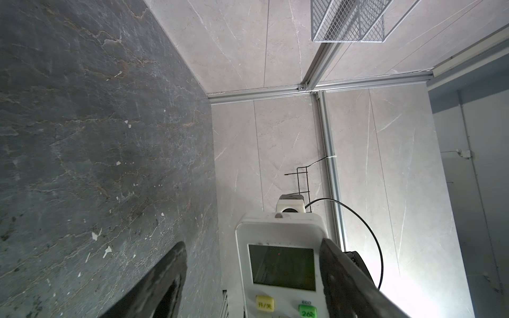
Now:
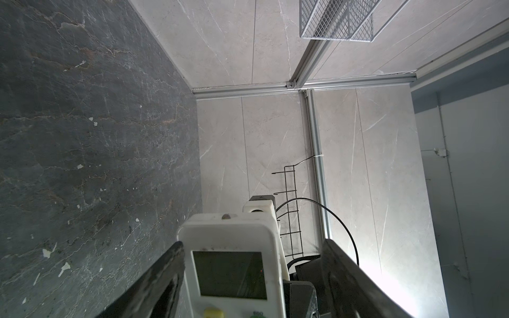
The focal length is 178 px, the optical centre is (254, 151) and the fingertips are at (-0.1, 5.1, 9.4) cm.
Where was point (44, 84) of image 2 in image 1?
[92, 92]
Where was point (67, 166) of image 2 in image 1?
[109, 162]
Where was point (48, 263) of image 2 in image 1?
[95, 245]
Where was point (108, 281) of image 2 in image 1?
[140, 267]
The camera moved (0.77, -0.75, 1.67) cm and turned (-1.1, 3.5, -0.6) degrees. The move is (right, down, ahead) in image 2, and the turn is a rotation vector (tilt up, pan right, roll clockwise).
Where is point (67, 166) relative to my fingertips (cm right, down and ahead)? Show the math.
Same point in image 1: (109, 162)
Lens distortion: small
With the camera's turn undone = (109, 162) rotated by (1.1, -3.5, 0.6) degrees = (90, 157)
Shift in x = 90 - 67 = 23 px
Pixels from centre = 90 - 254 = -164 px
Depth = (focal length * move right - pixels from centre * move ahead) / shift = (178 * 0.77 - (-164) * 1.67) / 23 = (137.06 - (-273.88)) / 23 = 410.94 / 23 = 17.9 cm
Right of the camera = (x - centre x) * depth / focal length = (67 - 254) * 17.9 / 178 = -18.8 cm
Down from the camera = (y - centre y) * depth / focal length = (166 - 151) * 17.9 / 178 = 1.5 cm
From the fingertips = (right, down, depth) - fingertips = (-18.8, 1.5, 17.9) - (-0.1, 5.1, 9.4) = (-18.7, -3.6, 8.5) cm
Between the fingers? no
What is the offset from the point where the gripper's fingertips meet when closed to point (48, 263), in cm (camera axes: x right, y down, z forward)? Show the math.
Same point in image 1: (95, 245)
Lens distortion: small
With the camera's turn undone = (95, 245) rotated by (1.1, -3.5, 0.6) degrees = (75, 244)
Shift in x = 75 - 48 = 27 px
Pixels from centre = 75 - 254 = -179 px
Depth = (focal length * move right - pixels from centre * move ahead) / shift = (178 * 0.77 - (-179) * 1.67) / 27 = (137.06 - (-298.93)) / 27 = 435.99 / 27 = 16.1 cm
Right of the camera: about -18.6 cm
Down from the camera: about 9.6 cm
From the fingertips = (right, down, depth) - fingertips = (-18.6, 9.6, 16.1) - (-0.1, 5.1, 9.4) = (-18.5, 4.5, 6.7) cm
Between the fingers? no
